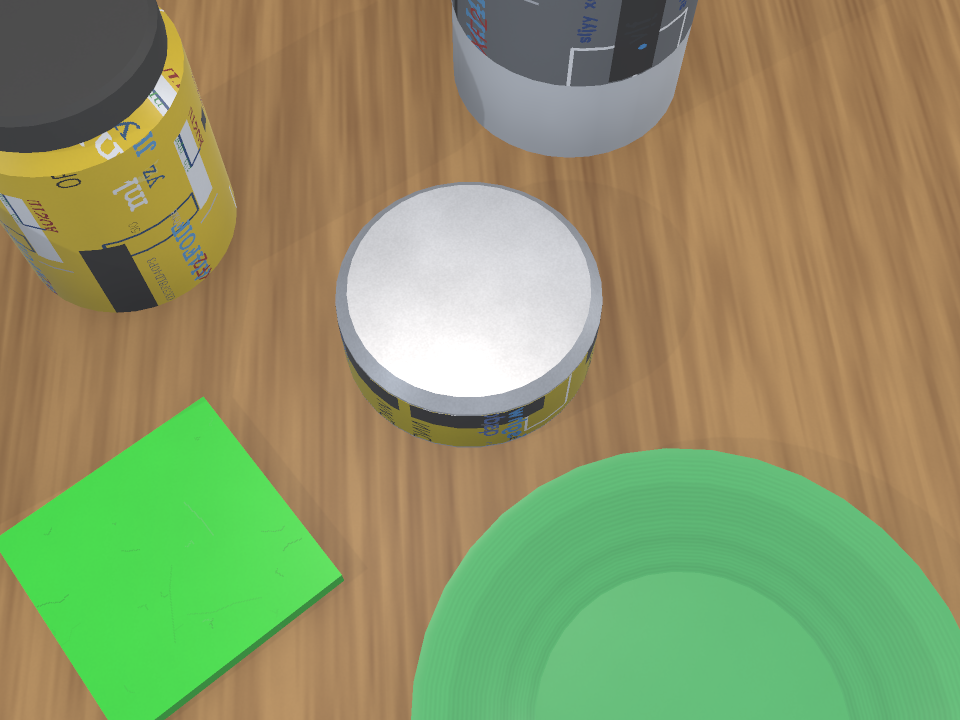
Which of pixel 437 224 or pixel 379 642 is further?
pixel 437 224

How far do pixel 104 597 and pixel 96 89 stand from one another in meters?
0.149

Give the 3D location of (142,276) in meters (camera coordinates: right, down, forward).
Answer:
(-0.110, -0.027, 0.352)

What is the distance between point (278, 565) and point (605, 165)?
0.189m

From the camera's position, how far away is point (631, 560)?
331mm

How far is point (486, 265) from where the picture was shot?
0.344 m

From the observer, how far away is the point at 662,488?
333mm

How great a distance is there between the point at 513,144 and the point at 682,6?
0.082m

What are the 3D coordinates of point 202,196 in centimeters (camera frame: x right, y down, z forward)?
(-8.9, -5.3, 34.8)

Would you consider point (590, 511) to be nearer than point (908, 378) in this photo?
Yes

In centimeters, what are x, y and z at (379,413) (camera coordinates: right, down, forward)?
(-3.3, 1.8, 35.4)

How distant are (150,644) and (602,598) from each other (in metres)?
0.135

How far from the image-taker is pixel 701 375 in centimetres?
36.6

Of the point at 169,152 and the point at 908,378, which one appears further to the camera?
the point at 908,378

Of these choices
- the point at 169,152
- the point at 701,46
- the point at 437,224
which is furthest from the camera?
the point at 701,46

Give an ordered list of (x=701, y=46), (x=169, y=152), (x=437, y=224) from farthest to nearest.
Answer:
(x=701, y=46) → (x=437, y=224) → (x=169, y=152)

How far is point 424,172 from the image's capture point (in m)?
0.402

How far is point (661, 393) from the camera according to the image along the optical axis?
363 millimetres

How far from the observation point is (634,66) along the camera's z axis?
1.203ft

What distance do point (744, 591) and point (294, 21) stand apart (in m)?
0.279

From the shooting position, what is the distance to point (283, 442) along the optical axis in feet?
1.163

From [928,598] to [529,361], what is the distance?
13.5 cm

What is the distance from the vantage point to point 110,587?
0.326 metres
